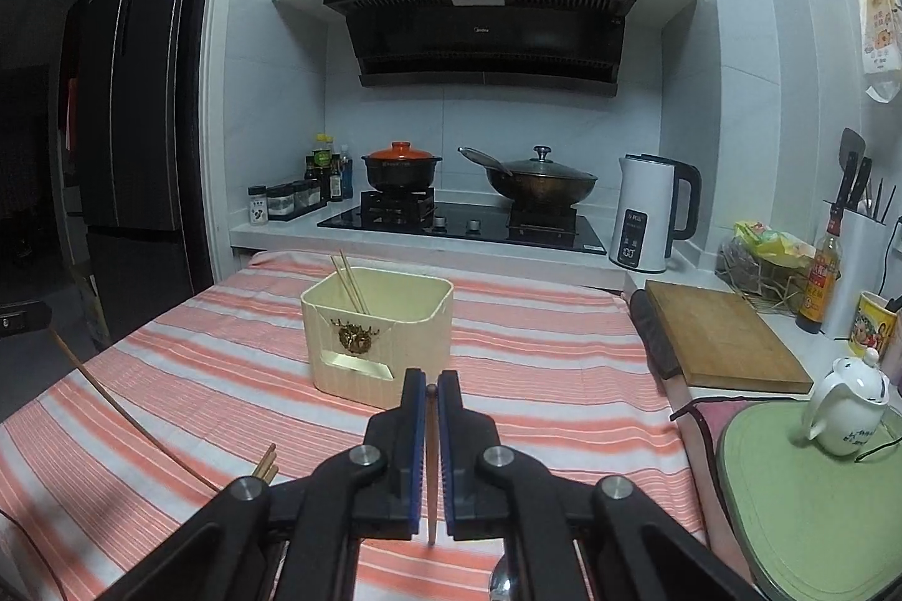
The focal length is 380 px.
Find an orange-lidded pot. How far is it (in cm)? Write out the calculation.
Location: (402, 167)
Edges: (366, 167), (435, 166)
Apparent size = sqrt((435 - 366)**2 + (167 - 166)**2) = 69 px
Real size ~ 20.8 cm
Depth = focal length * real size / apparent size = 380 * 20.8 / 69 = 114.6 cm
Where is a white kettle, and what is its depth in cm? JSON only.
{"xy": [648, 220], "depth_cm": 70.0}
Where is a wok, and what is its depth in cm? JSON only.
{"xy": [539, 183], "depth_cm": 92.0}
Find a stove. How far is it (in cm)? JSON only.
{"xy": [455, 220], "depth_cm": 109.9}
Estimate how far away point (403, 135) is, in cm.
137.1
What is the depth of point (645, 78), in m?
1.058
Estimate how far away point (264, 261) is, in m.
0.898
